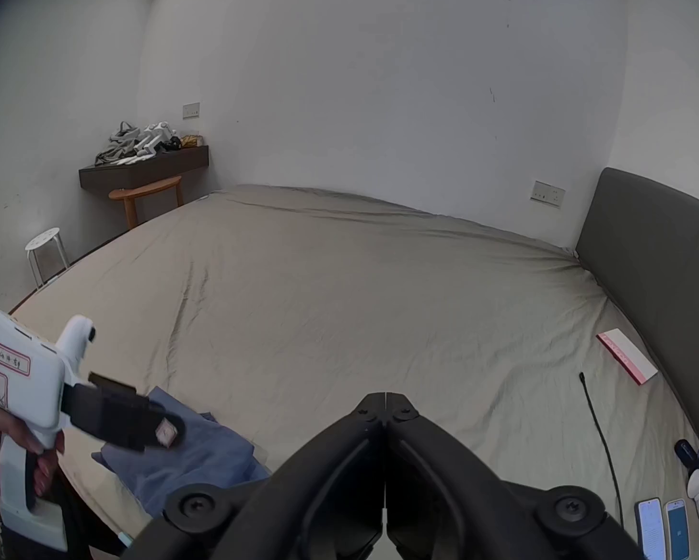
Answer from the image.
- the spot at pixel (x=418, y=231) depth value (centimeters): 107.6
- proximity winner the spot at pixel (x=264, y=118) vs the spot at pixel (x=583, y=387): spot at pixel (x=583, y=387)
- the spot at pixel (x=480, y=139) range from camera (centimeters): 106.0
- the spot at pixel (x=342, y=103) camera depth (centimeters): 117.7
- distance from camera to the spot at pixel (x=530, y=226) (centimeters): 116.4
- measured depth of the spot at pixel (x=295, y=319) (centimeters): 57.9
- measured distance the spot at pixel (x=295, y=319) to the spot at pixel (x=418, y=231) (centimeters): 69.8
